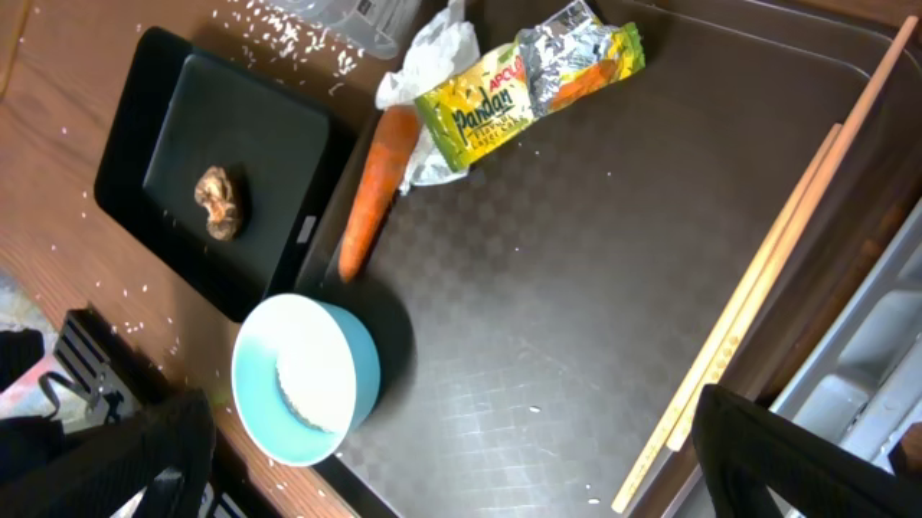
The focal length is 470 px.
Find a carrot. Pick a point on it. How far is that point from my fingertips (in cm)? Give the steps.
Where the fingertips would meet: pixel (455, 428), depth: about 9.5 cm
Carrot: pixel (398, 124), depth: about 32.3 cm
Forward = object depth - fingertip depth = 32.3 - 9.5 = 22.8 cm
Right of the fingertips: about -4.0 cm
Down from the fingertips: about -12.6 cm
Straight-line distance = sqrt(forward^2 + right^2 + down^2) = sqrt(22.8^2 + (-4.0)^2 + (-12.6)^2) = 26.4 cm
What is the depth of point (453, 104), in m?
0.310
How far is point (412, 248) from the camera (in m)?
0.343
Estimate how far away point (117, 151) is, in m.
0.465
